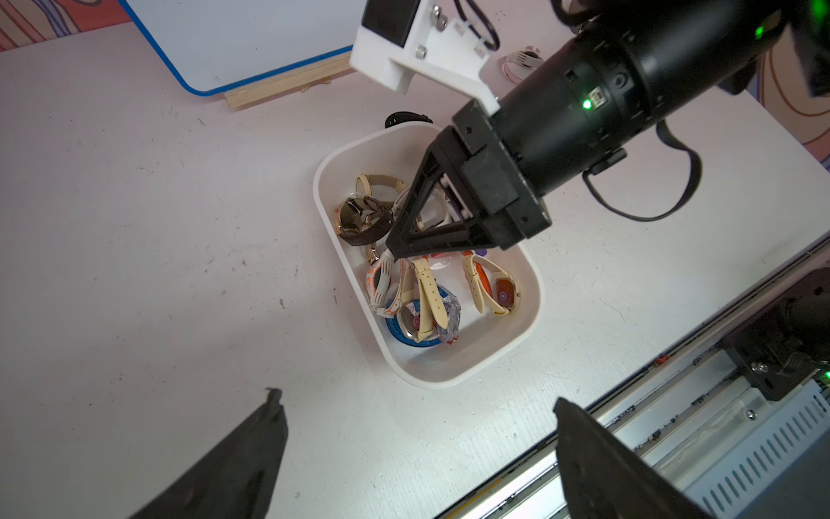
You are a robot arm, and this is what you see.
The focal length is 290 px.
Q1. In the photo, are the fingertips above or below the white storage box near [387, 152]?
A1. below

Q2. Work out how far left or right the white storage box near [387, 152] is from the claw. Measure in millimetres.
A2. left: 33

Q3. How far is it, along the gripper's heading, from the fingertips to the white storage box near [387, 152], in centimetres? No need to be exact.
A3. 29

